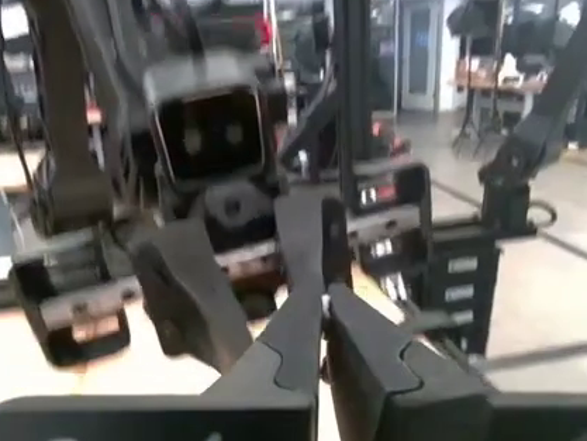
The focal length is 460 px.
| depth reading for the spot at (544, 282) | 2209 mm. |
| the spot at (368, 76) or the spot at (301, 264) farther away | The spot at (368, 76). |
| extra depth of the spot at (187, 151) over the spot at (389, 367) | 129 mm. |
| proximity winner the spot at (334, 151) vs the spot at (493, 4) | The spot at (334, 151). |
